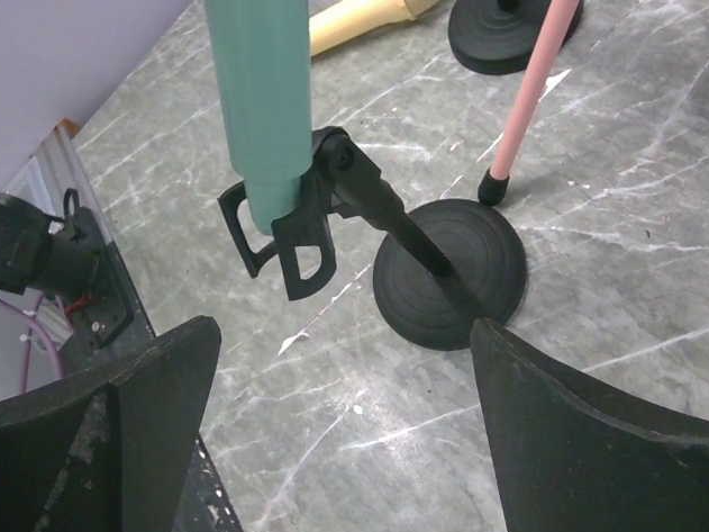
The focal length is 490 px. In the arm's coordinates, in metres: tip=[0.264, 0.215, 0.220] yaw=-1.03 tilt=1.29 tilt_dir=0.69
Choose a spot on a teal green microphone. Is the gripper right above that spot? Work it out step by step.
Teal green microphone: at (257, 27)
Going straight down, the gripper lands at: (496, 402)
Offset right in the image ≈ -0.007 m
Offset up in the image ≈ 0.085 m
Image right, in the arm's axes = (cos(yaw), sin(yaw)) = (cos(-1.03), sin(-1.03)) = (0.515, -0.857)
Image up, in the arm's axes = (-sin(yaw), cos(yaw)) = (0.857, 0.515)
Move = offset right × image right + offset up × image up = -0.007 × (0.515, -0.857) + 0.085 × (0.857, 0.515) = (0.069, 0.050) m
Target = tip + move = (0.264, 0.215) + (0.069, 0.050) = (0.333, 0.265) m
Distance to move = √(0.069² + 0.050²) = 0.085 m
Lined up (within 0.02 m)? 0.085 ≥ 0.02, so no
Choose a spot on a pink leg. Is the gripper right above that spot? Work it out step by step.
Pink leg: at (542, 66)
Going straight down, the gripper lands at: (496, 402)
Offset right in the image ≈ 0.066 m
Offset up in the image ≈ 0.175 m
Image right, in the arm's axes = (cos(yaw), sin(yaw)) = (cos(-1.03), sin(-1.03)) = (0.515, -0.857)
Image up, in the arm's axes = (-sin(yaw), cos(yaw)) = (0.857, 0.515)
Move = offset right × image right + offset up × image up = 0.066 × (0.515, -0.857) + 0.175 × (0.857, 0.515) = (0.184, 0.034) m
Target = tip + move = (0.264, 0.215) + (0.184, 0.034) = (0.448, 0.249) m
Distance to move = √(0.184² + 0.034²) = 0.187 m
Lined up (within 0.02 m)? 0.187 ≥ 0.02, so no
